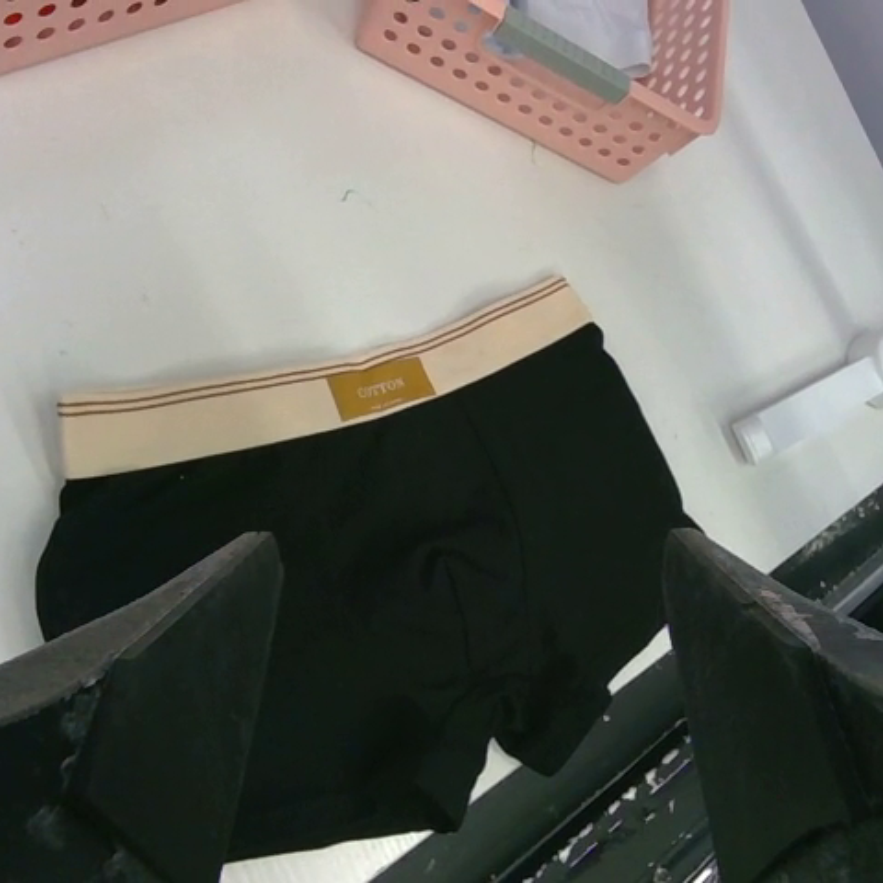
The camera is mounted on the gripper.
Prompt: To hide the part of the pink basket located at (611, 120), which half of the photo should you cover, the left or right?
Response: right

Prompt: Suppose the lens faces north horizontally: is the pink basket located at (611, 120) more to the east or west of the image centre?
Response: east

